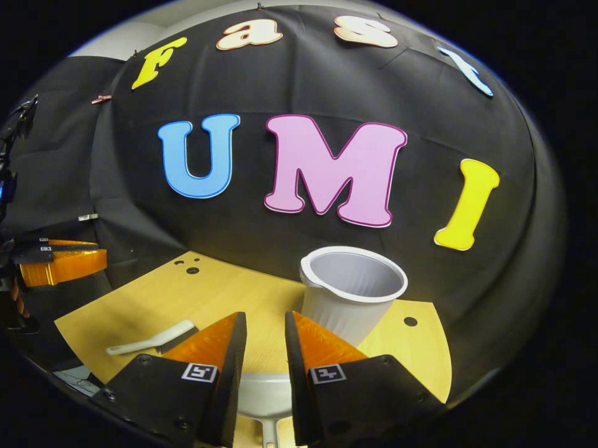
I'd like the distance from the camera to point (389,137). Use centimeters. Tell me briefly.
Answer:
Depth: 38.4 cm.
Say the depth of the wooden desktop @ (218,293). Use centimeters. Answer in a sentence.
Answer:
That's 49.0 cm.
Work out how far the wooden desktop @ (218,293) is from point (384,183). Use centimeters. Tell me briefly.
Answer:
Just about 53.9 cm.
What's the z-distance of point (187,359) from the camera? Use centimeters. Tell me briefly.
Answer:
Roughly 6.2 cm.
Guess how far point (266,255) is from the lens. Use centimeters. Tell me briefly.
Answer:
Around 61.0 cm.
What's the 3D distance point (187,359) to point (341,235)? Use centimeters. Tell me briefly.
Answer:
49.4 cm or so.
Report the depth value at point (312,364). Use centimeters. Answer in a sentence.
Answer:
Point (312,364) sits about 7.1 cm away.
